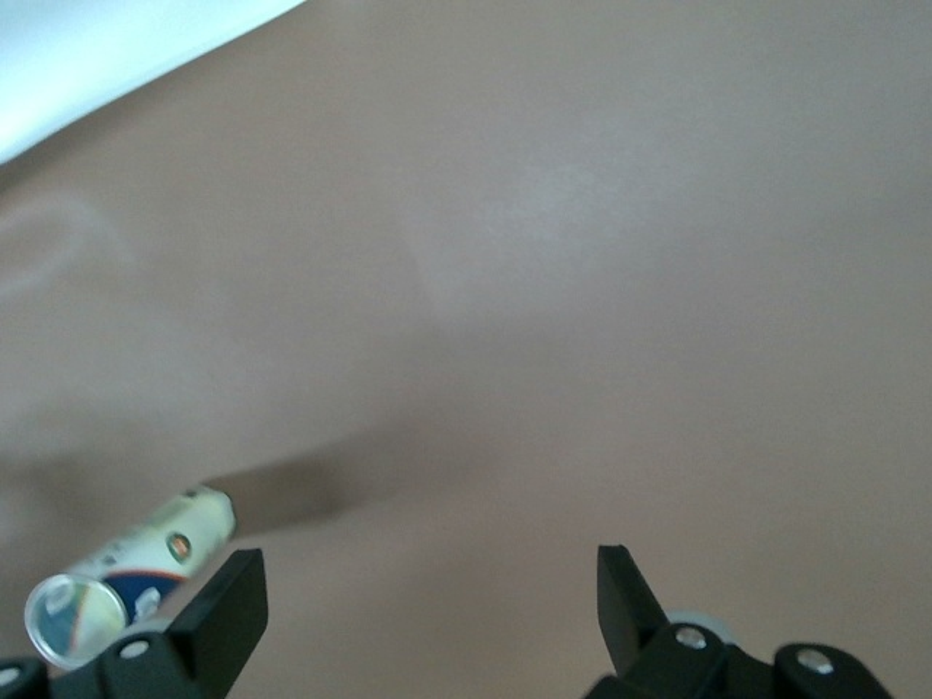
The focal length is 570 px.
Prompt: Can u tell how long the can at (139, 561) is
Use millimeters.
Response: 210 mm

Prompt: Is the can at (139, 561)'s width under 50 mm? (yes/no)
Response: no

